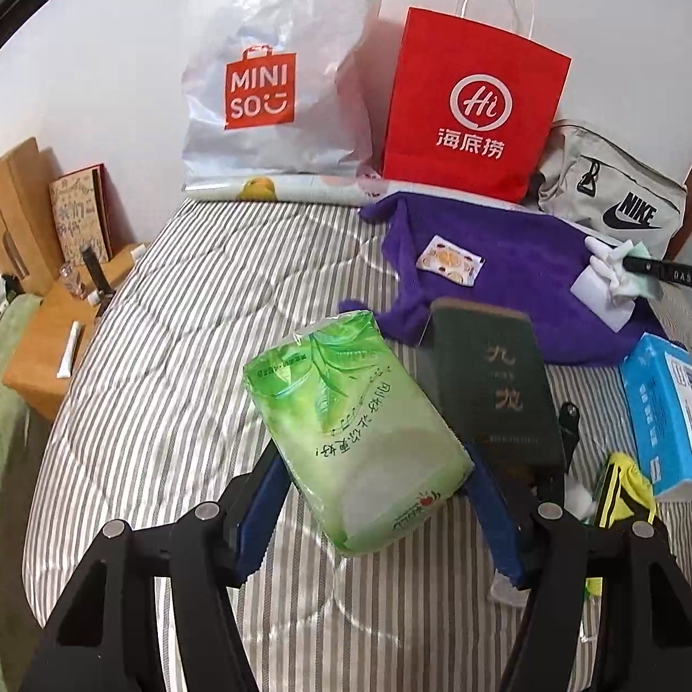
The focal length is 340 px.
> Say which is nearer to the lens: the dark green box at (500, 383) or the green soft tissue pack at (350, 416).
The green soft tissue pack
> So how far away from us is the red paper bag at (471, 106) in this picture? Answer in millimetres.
Approximately 342 mm
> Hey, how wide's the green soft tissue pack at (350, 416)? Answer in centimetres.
Approximately 5.0 cm
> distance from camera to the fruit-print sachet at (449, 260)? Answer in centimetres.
Approximately 34.3 cm
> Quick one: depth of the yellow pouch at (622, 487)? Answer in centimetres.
Approximately 19.9 cm
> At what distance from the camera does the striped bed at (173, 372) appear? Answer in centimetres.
Approximately 23.4 cm
